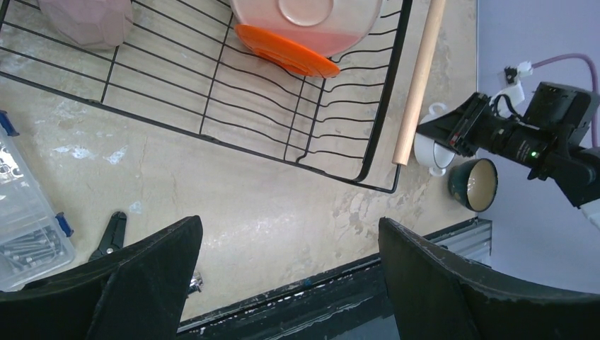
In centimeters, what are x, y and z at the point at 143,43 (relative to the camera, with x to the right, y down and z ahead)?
(-20.3, -16.1, 38.2)

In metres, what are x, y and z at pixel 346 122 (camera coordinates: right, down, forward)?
(0.078, -0.089, 0.562)

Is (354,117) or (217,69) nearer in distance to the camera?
(217,69)

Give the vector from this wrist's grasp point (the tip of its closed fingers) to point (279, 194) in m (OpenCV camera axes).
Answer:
(-0.034, 0.014, 0.358)

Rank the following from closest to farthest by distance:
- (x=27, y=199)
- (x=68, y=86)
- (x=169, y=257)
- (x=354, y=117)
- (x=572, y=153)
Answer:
(x=169, y=257)
(x=27, y=199)
(x=68, y=86)
(x=572, y=153)
(x=354, y=117)

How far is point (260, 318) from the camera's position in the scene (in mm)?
504

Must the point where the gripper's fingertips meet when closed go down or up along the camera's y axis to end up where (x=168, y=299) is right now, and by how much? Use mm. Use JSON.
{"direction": "down", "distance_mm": 22}

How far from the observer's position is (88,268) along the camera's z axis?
3.31 inches

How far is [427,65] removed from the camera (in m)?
0.37

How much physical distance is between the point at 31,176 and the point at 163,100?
0.545ft

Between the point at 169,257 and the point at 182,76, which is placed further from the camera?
the point at 182,76

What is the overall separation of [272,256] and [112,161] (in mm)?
275

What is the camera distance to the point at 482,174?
68.6 cm

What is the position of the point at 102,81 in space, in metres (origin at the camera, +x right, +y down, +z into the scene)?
(-0.243, -0.108, 0.364)

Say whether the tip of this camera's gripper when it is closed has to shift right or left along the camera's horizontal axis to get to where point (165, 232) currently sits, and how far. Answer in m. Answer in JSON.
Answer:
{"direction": "left", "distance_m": 0.045}

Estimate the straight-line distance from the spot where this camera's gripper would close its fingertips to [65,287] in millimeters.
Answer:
93

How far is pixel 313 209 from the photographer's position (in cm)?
54.4

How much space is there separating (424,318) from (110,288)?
0.09m

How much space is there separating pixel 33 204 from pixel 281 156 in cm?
31.5

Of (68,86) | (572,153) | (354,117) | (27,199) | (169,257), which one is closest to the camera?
(169,257)

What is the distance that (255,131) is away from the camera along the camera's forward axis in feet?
1.48

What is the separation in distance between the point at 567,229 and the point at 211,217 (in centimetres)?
76.7

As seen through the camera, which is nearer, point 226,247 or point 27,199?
point 27,199

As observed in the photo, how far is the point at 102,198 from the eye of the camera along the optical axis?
0.38 metres

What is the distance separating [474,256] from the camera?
803 mm

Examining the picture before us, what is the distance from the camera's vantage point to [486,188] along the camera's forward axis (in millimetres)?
698

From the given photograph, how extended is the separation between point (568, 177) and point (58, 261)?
625mm
